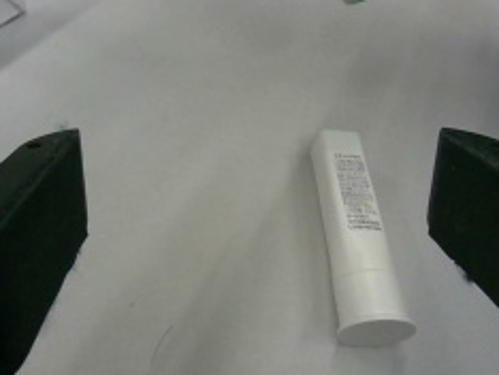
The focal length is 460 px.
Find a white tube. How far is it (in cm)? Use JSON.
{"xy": [374, 320], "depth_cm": 15.3}
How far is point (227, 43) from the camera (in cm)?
27.6
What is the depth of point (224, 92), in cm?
24.8
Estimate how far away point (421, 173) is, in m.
0.231
